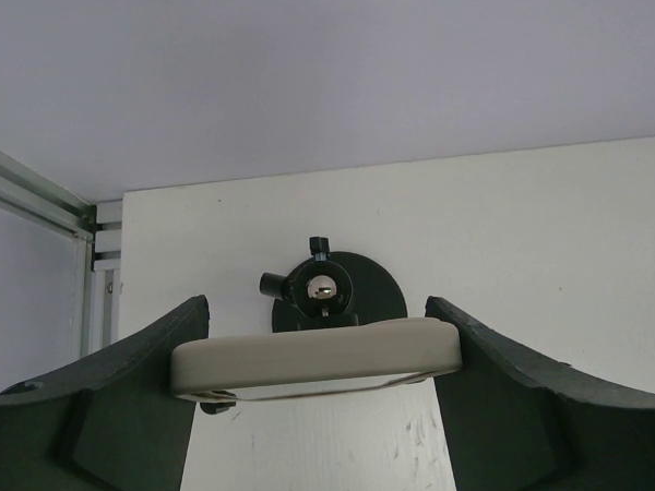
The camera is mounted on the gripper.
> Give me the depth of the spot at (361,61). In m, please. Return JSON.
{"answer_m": 0.266}
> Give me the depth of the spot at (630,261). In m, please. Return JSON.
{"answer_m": 0.360}
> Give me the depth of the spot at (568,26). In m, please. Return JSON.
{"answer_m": 0.251}
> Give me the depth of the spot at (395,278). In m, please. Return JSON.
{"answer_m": 0.370}
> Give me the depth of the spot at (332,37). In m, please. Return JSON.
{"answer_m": 0.245}
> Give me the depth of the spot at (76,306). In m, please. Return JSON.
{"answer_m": 0.415}
